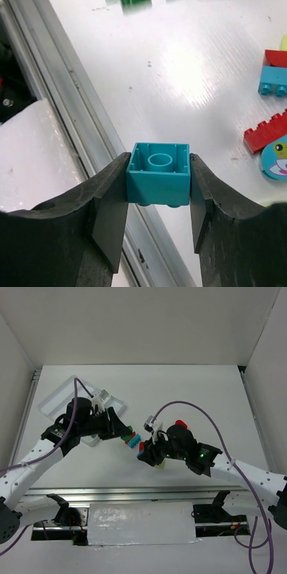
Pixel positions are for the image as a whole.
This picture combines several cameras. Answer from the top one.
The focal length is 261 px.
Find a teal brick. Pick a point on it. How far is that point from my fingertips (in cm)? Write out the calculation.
Where the fingertips would meet: pixel (159, 159), depth ≈ 14.9 cm
Teal brick: pixel (158, 174), depth ≈ 12.4 cm
Ahead = object depth - fingertip depth = 12.4 - 14.9 = -2.5 cm
Right of the fingertips ≈ 0.0 cm
Down from the fingertips ≈ 0.4 cm
Straight-line distance = √(ahead² + right² + down²) = √((-2.5)² + 0.0² + 0.4²) = 2.5 cm
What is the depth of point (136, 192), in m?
0.130
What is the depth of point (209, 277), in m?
0.078
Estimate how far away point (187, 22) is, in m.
0.344
